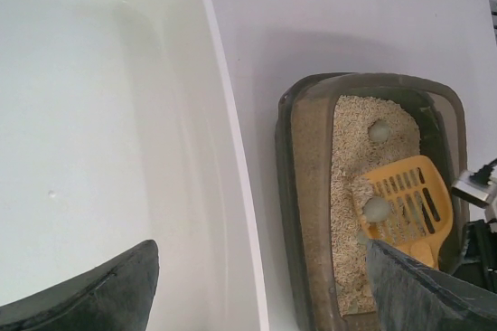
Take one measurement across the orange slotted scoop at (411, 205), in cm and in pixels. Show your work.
Real size ≈ 9.5 cm
Edges: (375, 193), (451, 219)
Size in the image = sqrt((451 - 375)^2 + (219 - 193)^2) = 80 px
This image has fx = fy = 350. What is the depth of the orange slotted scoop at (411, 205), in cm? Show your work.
Distance = focal length * real size / size in the image = 350 * 9.5 / 80 = 41.6 cm
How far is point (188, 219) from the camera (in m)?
0.39
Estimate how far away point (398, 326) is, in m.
0.11
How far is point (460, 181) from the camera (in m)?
0.38
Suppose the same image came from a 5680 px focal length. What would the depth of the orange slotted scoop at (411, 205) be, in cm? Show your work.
Distance = focal length * real size / size in the image = 5680 * 9.5 / 80 = 674.5 cm
